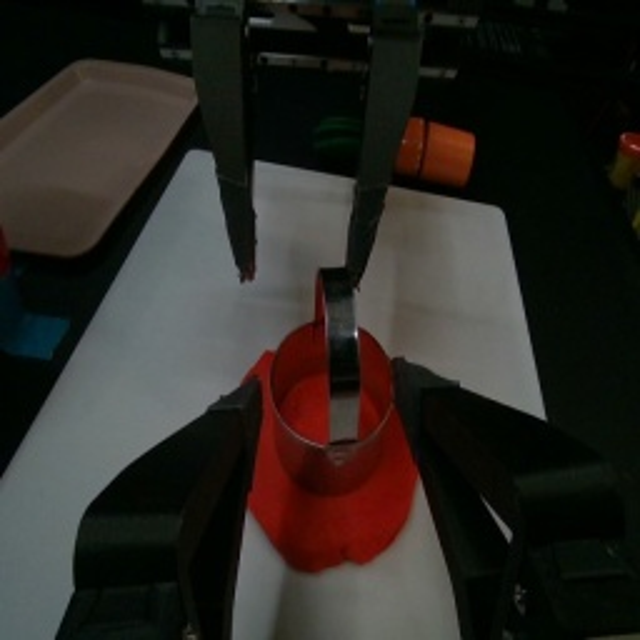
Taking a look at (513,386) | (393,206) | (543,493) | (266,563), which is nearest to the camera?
(543,493)

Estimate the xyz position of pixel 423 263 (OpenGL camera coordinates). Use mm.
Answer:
(74, 32, -283)

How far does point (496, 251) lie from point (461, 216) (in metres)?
0.036

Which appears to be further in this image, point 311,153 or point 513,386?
point 311,153

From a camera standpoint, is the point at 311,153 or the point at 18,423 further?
the point at 311,153

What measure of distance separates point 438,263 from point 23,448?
265mm

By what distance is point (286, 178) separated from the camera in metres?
0.327

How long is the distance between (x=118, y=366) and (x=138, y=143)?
0.605 feet

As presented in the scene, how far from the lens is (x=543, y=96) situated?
1.414 feet

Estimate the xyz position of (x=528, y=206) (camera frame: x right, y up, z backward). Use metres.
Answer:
(0.174, 0.074, -0.327)

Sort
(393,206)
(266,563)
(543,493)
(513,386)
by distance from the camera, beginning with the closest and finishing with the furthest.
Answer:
1. (543,493)
2. (266,563)
3. (513,386)
4. (393,206)

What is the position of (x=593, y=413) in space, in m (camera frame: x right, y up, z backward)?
(0.160, -0.040, -0.228)

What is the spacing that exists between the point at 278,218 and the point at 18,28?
412 millimetres

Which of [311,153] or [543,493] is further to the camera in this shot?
[311,153]

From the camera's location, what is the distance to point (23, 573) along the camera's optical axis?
0.553ft

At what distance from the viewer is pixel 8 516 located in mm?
181

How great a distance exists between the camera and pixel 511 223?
0.315 m

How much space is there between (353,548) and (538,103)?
1.366 feet

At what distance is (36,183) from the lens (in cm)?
30.8

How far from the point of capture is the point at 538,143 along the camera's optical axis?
1.243ft

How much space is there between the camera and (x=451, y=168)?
0.318m

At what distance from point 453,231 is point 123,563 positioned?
0.286m

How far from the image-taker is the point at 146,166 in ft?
1.035
